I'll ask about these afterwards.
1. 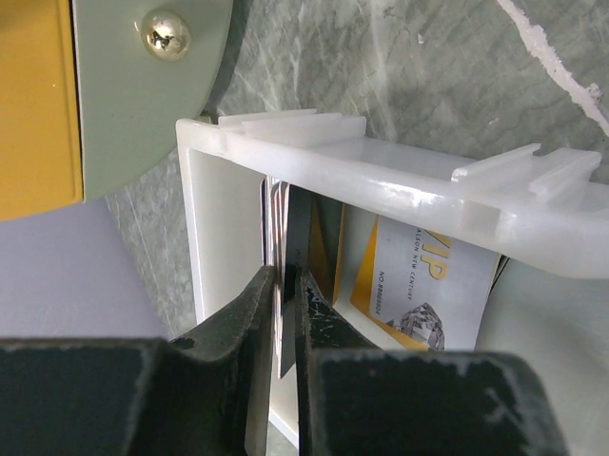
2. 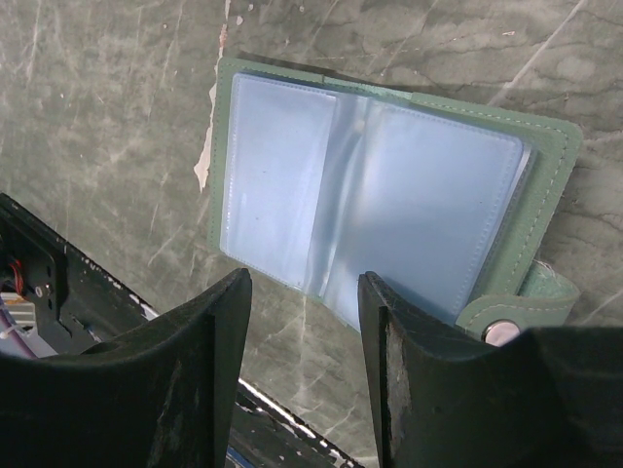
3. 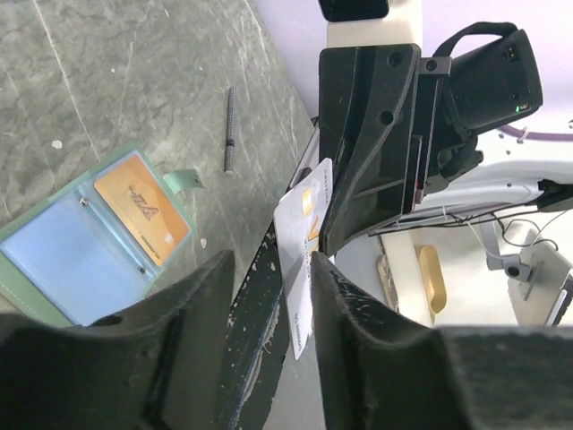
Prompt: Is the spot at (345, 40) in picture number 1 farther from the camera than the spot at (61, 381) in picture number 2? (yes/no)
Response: Yes

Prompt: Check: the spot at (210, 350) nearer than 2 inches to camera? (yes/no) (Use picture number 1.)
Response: No

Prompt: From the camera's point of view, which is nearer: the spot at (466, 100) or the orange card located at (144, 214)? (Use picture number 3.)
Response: The spot at (466, 100)

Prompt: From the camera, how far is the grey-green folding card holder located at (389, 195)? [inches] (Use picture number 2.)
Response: 5.8 inches

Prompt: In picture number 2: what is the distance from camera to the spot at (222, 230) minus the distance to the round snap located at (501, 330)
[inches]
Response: 3.6 inches

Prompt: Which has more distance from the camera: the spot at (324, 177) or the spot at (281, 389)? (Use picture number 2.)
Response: The spot at (281, 389)

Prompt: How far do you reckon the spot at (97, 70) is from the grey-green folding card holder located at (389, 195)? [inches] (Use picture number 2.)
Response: 8.7 inches

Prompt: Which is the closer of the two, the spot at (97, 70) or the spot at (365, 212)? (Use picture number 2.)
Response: The spot at (365, 212)

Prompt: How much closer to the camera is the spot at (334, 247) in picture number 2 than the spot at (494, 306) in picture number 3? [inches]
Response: 35.1 inches

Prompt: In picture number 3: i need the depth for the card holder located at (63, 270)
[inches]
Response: 9.3 inches

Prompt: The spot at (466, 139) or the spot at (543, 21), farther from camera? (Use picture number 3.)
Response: The spot at (543, 21)

